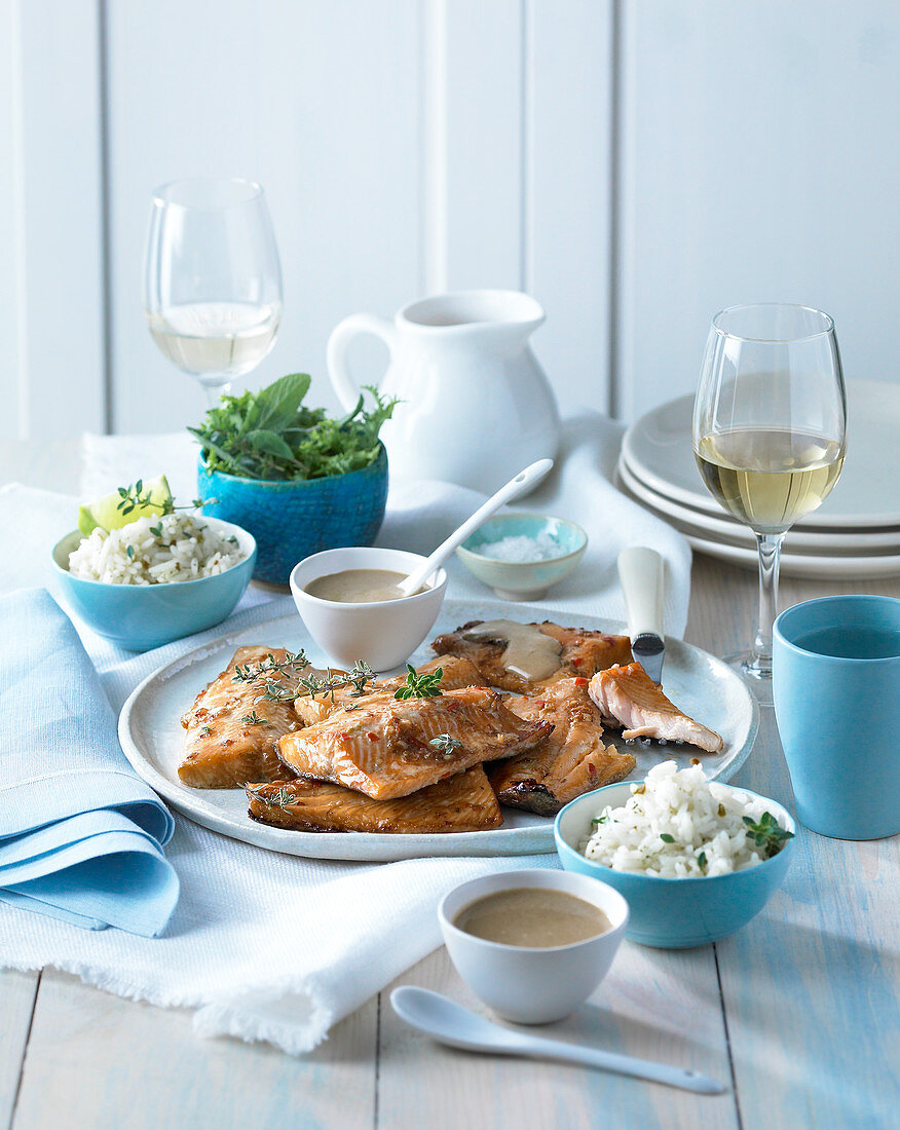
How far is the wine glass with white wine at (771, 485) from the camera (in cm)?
139.8
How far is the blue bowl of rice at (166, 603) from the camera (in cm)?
152.2
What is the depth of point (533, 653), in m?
1.456
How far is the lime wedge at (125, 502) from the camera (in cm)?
156.8
